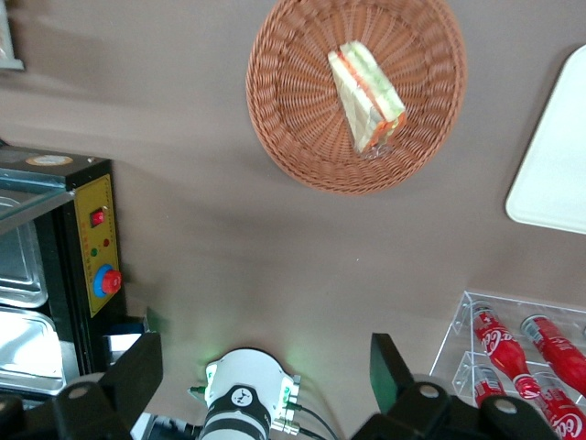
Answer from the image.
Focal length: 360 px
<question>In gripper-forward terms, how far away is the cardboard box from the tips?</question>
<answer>I can't answer that: there isn't a cardboard box in the photo.</answer>
